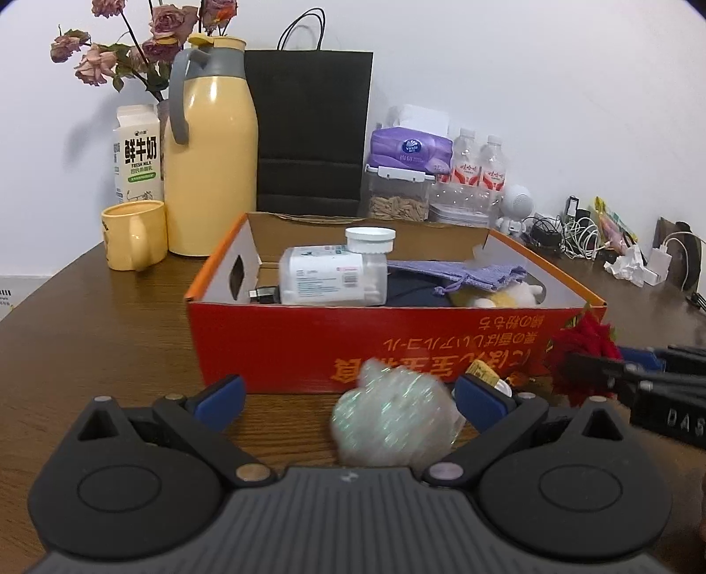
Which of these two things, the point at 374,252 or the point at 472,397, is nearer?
the point at 472,397

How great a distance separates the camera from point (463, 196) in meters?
0.623

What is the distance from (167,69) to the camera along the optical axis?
390mm

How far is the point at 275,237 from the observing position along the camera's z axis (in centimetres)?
38.3

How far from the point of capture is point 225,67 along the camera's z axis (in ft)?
1.093

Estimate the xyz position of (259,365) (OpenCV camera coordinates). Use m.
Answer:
(-0.056, 0.043, 0.194)

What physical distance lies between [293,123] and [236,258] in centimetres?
31.6

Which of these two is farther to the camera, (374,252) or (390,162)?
(390,162)

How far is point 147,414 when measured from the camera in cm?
8.0

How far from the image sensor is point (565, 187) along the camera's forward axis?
680mm

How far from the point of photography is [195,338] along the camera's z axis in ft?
0.587

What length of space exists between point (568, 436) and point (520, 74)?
0.793 m

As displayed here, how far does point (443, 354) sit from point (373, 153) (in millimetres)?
402

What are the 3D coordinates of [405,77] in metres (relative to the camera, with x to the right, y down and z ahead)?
(0.109, -0.435, 0.550)

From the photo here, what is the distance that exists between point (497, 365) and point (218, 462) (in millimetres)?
216

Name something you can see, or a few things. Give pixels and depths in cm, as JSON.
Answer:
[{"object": "crumpled iridescent wrapper", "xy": [392, 419], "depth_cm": 14.0}]

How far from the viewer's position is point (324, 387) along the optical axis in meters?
0.209

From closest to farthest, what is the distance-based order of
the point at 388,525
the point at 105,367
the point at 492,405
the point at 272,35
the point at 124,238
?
the point at 388,525, the point at 492,405, the point at 105,367, the point at 124,238, the point at 272,35
